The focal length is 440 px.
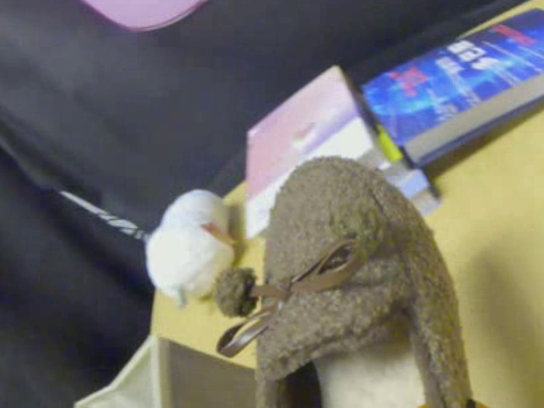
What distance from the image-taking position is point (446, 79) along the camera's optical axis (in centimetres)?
47.0

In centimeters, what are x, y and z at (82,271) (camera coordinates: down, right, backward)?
(14.5, -42.9, -89.4)

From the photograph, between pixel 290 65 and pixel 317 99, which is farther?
pixel 290 65

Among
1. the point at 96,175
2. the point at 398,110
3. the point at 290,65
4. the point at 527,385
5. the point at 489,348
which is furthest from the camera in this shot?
the point at 96,175

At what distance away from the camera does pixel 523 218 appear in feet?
1.132

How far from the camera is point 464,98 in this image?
1.380 feet

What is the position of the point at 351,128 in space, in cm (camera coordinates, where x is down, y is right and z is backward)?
(-9.3, 8.1, -46.3)

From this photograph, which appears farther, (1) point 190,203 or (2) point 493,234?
(1) point 190,203

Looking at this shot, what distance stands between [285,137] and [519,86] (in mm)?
294

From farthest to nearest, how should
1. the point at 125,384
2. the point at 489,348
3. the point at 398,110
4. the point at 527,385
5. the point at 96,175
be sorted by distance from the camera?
the point at 96,175 > the point at 398,110 > the point at 125,384 > the point at 489,348 > the point at 527,385

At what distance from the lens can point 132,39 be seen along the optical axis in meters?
0.806

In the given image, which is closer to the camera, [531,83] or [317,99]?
[531,83]

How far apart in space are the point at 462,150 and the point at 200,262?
1.292 feet

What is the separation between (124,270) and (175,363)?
711 mm

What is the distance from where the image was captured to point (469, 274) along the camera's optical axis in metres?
0.350

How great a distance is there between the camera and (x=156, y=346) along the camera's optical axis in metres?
0.313

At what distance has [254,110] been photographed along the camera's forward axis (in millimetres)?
904

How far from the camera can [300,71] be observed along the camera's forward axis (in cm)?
84.3

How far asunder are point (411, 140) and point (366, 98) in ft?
0.476

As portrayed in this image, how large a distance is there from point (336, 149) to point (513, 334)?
274 mm

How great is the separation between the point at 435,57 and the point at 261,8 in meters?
0.384

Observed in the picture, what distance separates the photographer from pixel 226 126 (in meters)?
0.928

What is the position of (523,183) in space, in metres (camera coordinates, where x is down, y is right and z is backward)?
(-0.027, 0.235, -0.370)
